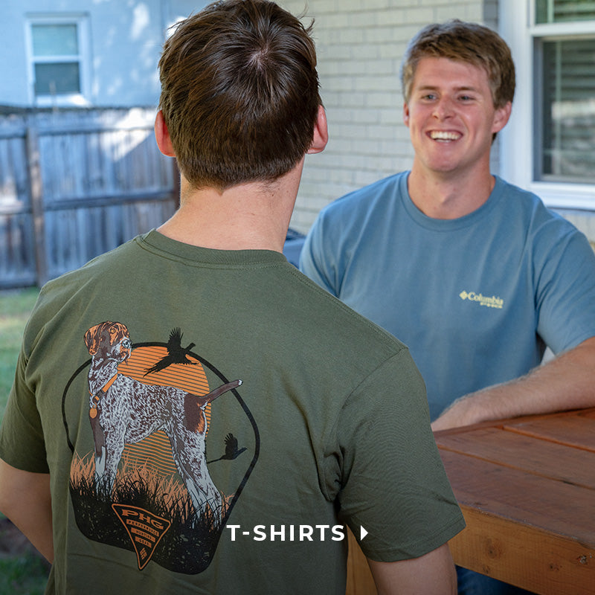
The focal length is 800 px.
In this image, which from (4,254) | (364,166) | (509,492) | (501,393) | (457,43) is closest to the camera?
(509,492)

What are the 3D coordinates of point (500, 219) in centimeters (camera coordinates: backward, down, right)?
(-251, -24, 64)

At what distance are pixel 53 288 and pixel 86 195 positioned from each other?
8.92 metres

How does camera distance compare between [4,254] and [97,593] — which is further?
[4,254]

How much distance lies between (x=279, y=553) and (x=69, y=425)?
0.38m

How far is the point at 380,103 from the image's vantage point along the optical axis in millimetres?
5113

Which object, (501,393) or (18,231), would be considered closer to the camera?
(501,393)

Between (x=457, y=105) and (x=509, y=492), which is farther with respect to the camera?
(x=457, y=105)

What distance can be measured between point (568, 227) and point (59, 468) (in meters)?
1.69

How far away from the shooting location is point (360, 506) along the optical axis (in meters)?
1.15

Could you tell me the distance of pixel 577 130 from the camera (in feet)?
14.6

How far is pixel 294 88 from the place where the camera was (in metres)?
1.18

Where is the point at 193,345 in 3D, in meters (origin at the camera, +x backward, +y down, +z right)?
(-1.13, 0.07, -0.15)

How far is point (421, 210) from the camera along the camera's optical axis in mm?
2660

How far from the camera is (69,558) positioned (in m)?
1.27

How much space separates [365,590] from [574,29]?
3.34 meters

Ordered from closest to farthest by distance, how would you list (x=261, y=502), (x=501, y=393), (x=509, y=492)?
(x=261, y=502) → (x=509, y=492) → (x=501, y=393)

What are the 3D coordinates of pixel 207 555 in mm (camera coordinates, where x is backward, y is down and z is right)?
(-1155, 371, -130)

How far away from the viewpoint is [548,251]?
235 cm

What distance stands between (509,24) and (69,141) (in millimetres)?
6620

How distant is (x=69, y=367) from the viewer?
4.03ft

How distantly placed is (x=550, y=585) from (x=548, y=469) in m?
0.33

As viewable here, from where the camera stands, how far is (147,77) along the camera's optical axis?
498 inches
